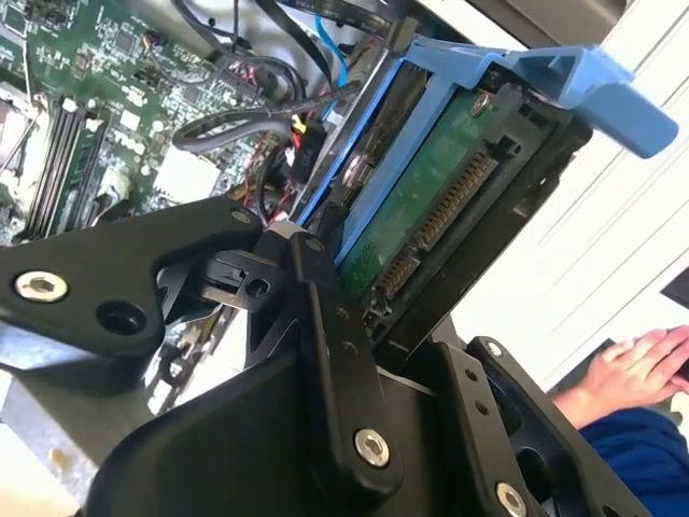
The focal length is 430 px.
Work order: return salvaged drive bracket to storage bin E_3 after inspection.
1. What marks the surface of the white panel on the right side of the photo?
Thin, straight parallel lines run across the white panel.
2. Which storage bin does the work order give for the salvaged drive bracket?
The work order gives storage bin E_3.
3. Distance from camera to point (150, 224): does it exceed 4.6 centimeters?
yep
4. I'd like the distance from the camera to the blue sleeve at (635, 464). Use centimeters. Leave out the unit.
65.0
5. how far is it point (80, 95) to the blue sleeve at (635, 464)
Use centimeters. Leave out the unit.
85.9
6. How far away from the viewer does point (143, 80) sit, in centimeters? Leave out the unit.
33.2
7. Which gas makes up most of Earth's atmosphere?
Nitrogen.
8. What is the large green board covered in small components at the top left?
It is a computer circuit board, which looks like a motherboard.
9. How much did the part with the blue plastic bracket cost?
Can't tell from the photo.
